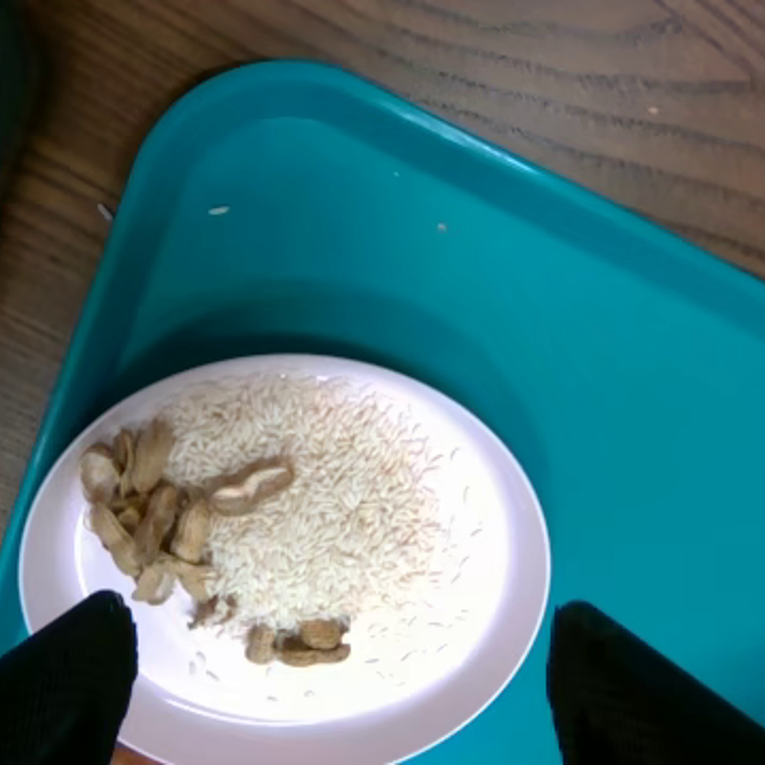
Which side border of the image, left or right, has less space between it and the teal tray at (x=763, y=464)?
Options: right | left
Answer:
right
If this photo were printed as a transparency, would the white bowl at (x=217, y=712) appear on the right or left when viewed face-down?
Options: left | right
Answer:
right
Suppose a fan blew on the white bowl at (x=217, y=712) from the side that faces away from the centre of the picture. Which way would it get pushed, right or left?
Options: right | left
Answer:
right
